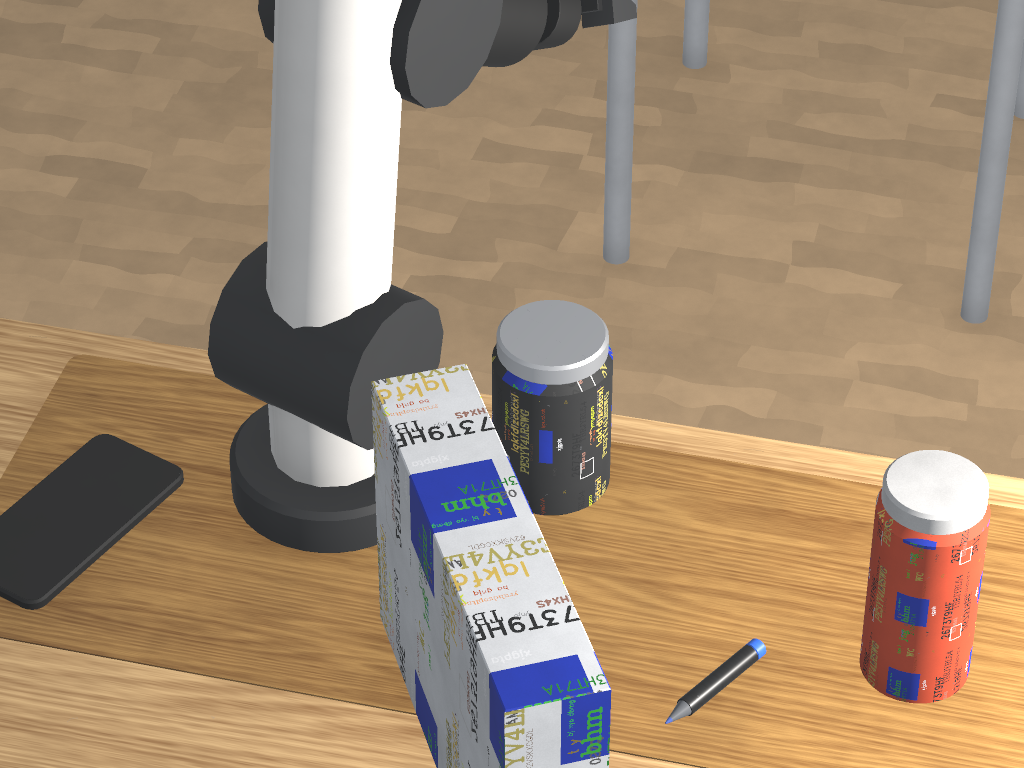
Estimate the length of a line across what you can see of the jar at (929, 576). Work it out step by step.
Real size ≈ 6.4 cm
Opposite edges: (869, 570), (980, 582)
Size in the image = sqrt((980 - 869)^2 + (582 - 570)^2) = 112 px
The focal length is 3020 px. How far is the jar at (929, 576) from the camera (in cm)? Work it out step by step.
Depth = focal length * real size / size in the image = 3020 * 6.4 / 112 = 172.6 cm
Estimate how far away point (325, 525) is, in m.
1.879
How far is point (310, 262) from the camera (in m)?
1.794
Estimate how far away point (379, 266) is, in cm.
181.2
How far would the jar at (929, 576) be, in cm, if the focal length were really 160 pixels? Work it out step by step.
Depth = focal length * real size / size in the image = 160 * 6.4 / 112 = 9.1 cm
